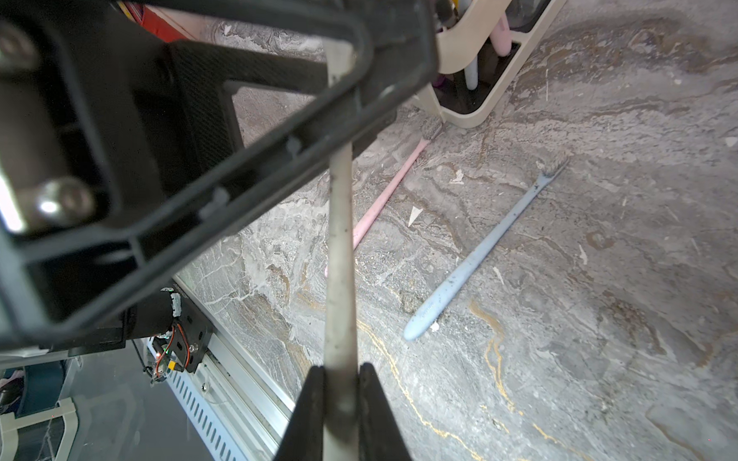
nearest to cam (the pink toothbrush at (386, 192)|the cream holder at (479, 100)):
cream holder
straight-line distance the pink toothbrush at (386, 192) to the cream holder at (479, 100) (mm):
111
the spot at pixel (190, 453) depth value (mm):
369
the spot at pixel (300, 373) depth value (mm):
308
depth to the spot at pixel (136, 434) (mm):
433
